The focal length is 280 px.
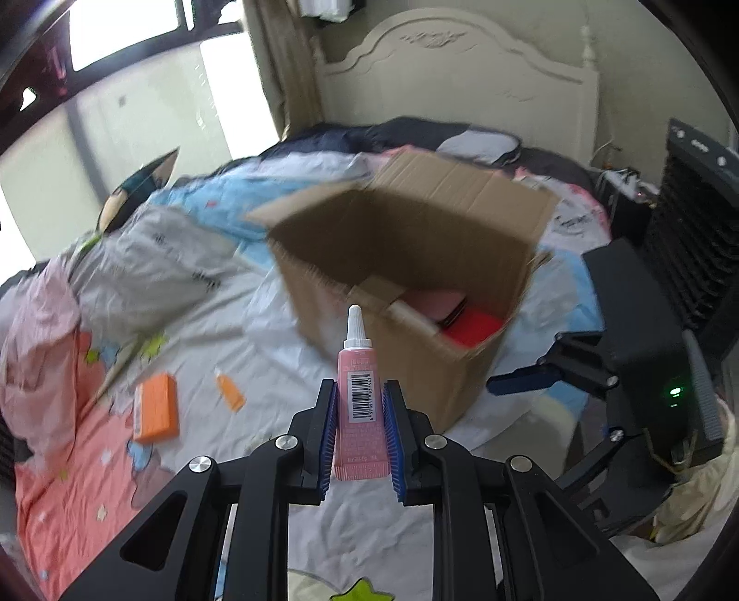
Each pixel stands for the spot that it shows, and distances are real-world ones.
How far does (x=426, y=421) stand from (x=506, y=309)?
0.26m

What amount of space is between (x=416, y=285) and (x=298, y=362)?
0.19 m

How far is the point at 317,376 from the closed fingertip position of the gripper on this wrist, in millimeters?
202

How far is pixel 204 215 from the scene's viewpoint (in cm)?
55.6

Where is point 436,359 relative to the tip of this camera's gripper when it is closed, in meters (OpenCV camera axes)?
(0.050, -0.007, 0.048)

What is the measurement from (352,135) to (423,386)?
0.82 metres

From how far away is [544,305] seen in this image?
0.30 metres

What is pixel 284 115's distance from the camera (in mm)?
1216

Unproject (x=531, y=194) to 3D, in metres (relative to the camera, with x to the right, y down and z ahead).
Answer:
(0.189, -0.134, 0.249)

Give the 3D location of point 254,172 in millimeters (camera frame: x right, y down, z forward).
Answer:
(-296, -409, 695)

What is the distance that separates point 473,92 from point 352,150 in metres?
0.73

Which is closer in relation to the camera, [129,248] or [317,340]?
[317,340]

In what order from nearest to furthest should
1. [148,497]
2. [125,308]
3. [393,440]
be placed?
1. [393,440]
2. [148,497]
3. [125,308]

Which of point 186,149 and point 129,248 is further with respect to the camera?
point 186,149

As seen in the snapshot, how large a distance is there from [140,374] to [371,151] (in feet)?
2.83

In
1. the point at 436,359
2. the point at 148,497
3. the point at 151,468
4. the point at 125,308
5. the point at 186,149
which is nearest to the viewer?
the point at 436,359

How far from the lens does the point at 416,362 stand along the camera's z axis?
0.648 feet

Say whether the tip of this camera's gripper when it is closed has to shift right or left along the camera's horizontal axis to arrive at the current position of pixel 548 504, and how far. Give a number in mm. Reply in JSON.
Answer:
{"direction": "right", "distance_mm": 51}

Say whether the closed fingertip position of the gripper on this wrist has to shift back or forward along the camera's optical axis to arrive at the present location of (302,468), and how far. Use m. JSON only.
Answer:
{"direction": "back", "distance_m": 0.056}

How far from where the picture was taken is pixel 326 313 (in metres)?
0.26

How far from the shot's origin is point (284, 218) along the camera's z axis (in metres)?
0.30

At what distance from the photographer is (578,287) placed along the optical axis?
14.55 inches

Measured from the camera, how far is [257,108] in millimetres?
1162

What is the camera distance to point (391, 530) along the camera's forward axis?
0.698ft

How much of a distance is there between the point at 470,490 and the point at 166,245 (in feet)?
2.08

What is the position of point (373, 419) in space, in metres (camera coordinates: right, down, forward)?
(0.006, 0.042, 0.111)

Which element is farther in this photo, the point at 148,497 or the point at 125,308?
the point at 125,308
